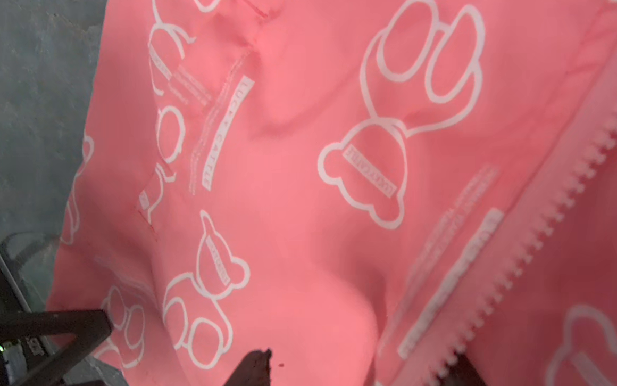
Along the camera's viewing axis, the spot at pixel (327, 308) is 5 in out.
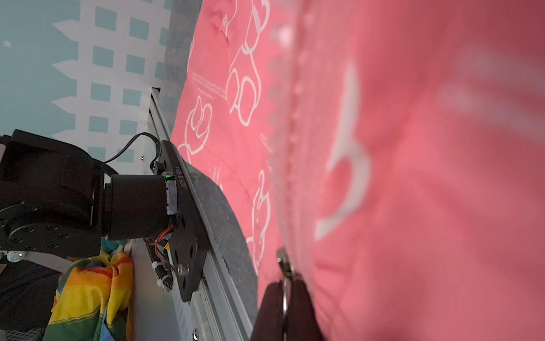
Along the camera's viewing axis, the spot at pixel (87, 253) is 9 in out.
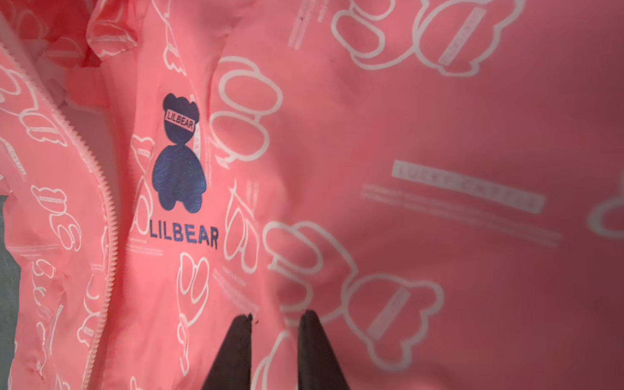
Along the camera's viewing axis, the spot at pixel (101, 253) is 7 in out.
